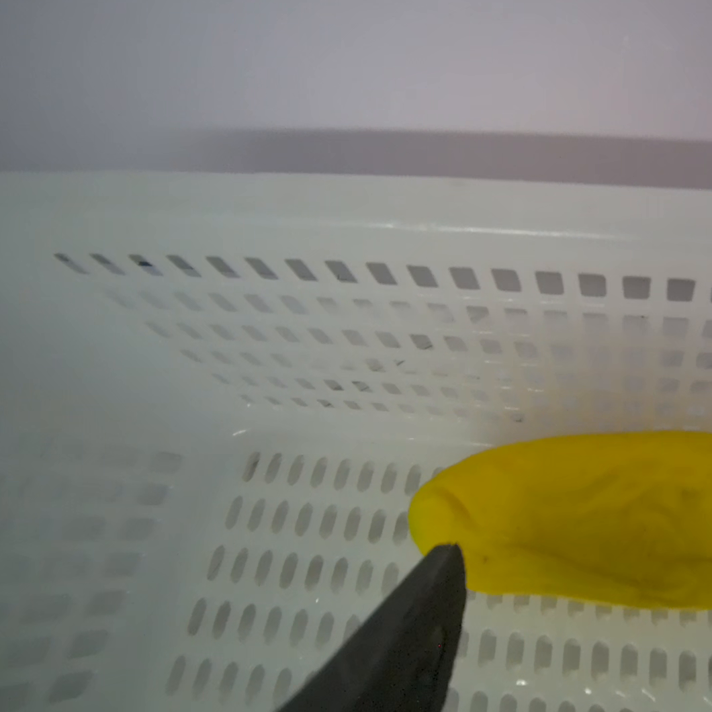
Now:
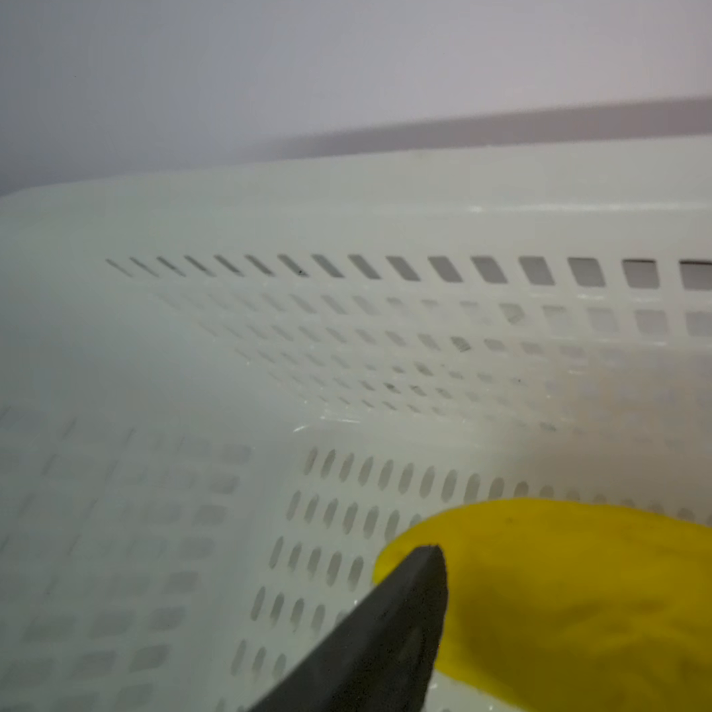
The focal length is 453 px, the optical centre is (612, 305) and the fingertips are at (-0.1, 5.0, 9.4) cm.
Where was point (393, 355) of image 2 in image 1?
[345, 354]
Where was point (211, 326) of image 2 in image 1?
[152, 325]
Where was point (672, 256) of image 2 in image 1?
[663, 276]
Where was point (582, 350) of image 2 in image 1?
[563, 348]
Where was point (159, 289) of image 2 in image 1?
[111, 286]
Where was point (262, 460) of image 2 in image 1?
[194, 466]
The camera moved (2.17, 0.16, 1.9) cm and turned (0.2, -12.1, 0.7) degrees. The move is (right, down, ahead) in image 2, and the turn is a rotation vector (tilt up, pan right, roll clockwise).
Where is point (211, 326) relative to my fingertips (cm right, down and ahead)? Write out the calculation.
In image 1: (152, 325)
Lens distortion: small
Corrected for the turn = (152, 325) rotated by (-0.2, 12.1, -0.7) degrees = (314, 327)
Shift in x = 314 - 211 = 103 px
Pixels from centre = 314 - 612 = -298 px
Depth = (focal length * move right - pixels from centre * move ahead) / shift = (453 * 2.17 - (-298) * 1.9) / 103 = (983.01 - (-566.2)) / 103 = 1549.21 / 103 = 15.0 cm
Right of the camera = (x - centre x) * depth / focal length = (211 - 612) * 15.0 / 453 = -13.3 cm
Down from the camera = (y - centre y) * depth / focal length = (326 - 305) * 15.0 / 453 = 0.7 cm
Offset = (right, down, depth) - fingertips = (-13.3, 0.7, 15.0) - (-0.1, 5.0, 9.4) = (-13.2, -4.3, 5.6) cm
Is that point where the fingertips would close? no
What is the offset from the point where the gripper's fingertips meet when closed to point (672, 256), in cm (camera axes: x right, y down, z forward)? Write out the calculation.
In image 1: (663, 276)
Lens distortion: small
Corrected for the turn = (663, 276) rotated by (-0.2, 12.1, -0.7) degrees = (763, 275)
Shift in x = 763 - 672 = 91 px
Pixels from centre = 763 - 612 = 151 px
Depth = (focal length * move right - pixels from centre * move ahead) / shift = (453 * 2.17 - 151 * 1.9) / 91 = (983.01 - 286.9) / 91 = 696.11 / 91 = 7.6 cm
Right of the camera = (x - centre x) * depth / focal length = (672 - 612) * 7.6 / 453 = 1.0 cm
Down from the camera = (y - centre y) * depth / focal length = (256 - 305) * 7.6 / 453 = -0.8 cm
Offset = (right, down, depth) - fingertips = (1.0, -0.8, 7.6) - (-0.1, 5.0, 9.4) = (1.1, -5.8, -1.8) cm
Is that point where the fingertips would close? no
